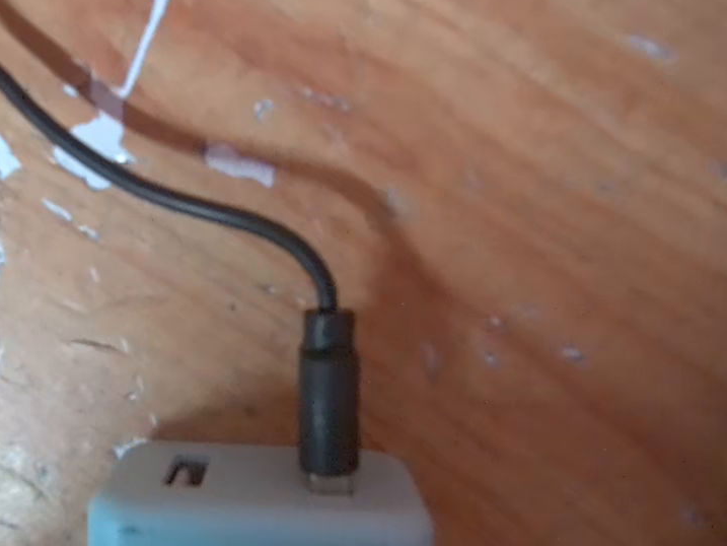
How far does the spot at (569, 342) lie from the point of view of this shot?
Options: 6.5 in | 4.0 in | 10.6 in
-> 4.0 in
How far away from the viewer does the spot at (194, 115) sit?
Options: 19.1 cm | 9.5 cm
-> 9.5 cm
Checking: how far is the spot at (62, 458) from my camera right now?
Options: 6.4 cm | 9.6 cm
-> 9.6 cm
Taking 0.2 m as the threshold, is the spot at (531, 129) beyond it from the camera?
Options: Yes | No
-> No
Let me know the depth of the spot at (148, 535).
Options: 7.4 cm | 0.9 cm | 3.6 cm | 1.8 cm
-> 7.4 cm
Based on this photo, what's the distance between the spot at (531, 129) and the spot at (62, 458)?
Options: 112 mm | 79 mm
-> 79 mm
